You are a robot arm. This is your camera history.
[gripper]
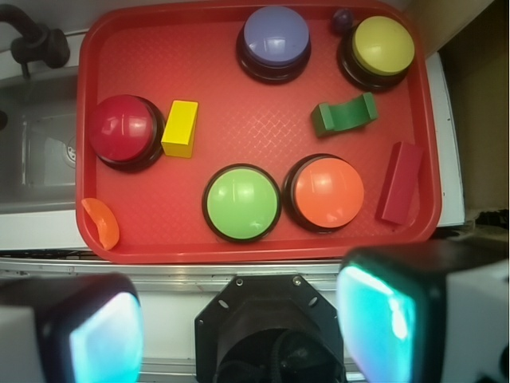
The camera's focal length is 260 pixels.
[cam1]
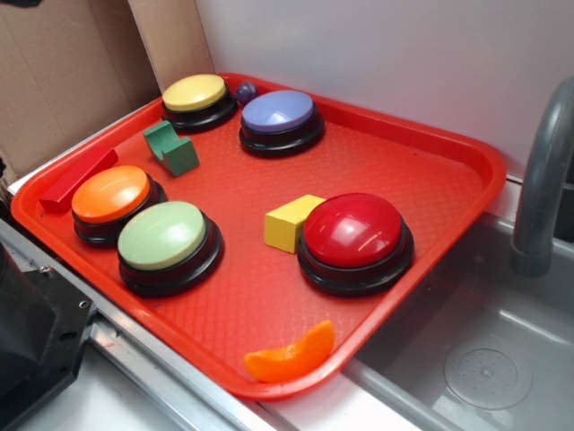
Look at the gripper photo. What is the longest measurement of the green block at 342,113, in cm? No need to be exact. 7
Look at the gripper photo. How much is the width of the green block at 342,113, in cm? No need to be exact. 3
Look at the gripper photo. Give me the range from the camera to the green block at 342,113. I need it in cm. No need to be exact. 29
